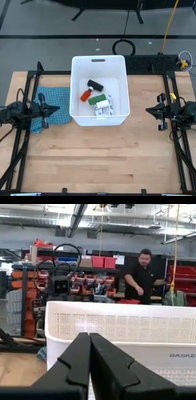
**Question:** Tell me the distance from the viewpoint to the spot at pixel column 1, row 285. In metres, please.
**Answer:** ~4.73 meters

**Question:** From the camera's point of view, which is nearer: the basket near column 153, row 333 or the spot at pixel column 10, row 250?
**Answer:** the basket near column 153, row 333

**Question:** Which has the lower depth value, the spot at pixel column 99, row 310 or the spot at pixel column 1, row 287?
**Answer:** the spot at pixel column 99, row 310

